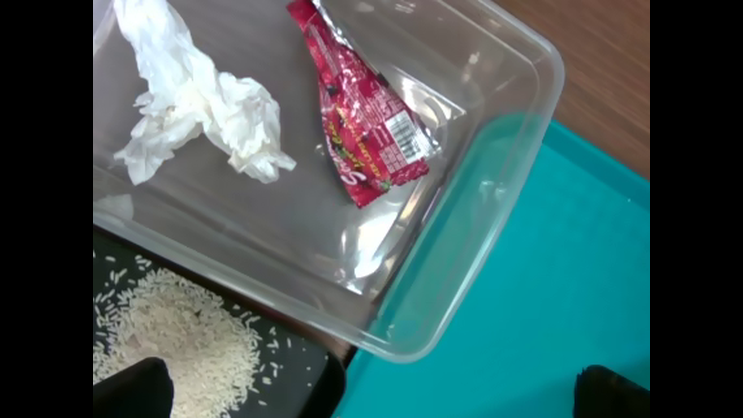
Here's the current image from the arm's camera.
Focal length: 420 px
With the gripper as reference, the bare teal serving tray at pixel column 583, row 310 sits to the right.
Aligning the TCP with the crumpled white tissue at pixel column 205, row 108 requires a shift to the left.
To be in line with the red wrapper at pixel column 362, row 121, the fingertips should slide 0.008 m to the left.
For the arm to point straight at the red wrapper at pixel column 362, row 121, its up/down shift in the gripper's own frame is 0.015 m up.
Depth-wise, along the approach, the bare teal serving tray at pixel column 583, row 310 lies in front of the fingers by 0.214 m.
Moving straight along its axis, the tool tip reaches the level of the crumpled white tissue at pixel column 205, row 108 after 0.182 m.
